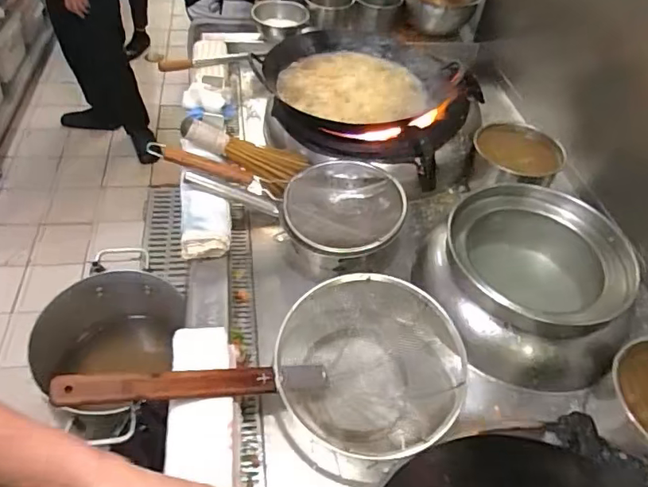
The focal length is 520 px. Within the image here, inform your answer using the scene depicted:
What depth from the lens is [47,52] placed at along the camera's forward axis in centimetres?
242.3

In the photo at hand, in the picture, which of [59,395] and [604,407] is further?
[604,407]

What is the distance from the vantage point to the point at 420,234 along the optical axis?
114.9cm

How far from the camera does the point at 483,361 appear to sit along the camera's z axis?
96.8 cm

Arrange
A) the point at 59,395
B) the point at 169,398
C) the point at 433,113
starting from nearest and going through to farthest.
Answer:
the point at 59,395 < the point at 169,398 < the point at 433,113

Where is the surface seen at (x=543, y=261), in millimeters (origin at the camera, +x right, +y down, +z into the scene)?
(427, 30, 1061)

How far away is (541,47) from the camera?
1.529 m

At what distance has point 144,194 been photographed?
207.7 centimetres

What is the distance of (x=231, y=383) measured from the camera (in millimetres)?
792

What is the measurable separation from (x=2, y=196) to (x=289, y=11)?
1.369 m

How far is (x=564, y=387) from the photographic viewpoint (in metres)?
0.934

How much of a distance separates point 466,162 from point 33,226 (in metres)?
1.583

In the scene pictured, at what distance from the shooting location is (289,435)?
2.799 ft

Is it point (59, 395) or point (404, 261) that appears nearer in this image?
point (59, 395)

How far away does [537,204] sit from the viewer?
1.037 metres

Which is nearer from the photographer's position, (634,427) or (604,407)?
(634,427)

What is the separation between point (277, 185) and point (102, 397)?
0.555m

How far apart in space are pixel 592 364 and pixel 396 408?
0.345 metres

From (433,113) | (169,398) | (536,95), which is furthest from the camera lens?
(536,95)

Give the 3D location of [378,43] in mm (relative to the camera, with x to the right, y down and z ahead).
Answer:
(145, -535, 1347)

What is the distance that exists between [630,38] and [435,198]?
0.600 m

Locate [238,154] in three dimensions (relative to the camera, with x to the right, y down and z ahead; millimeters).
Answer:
(-185, -192, 1085)

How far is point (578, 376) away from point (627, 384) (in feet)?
0.272
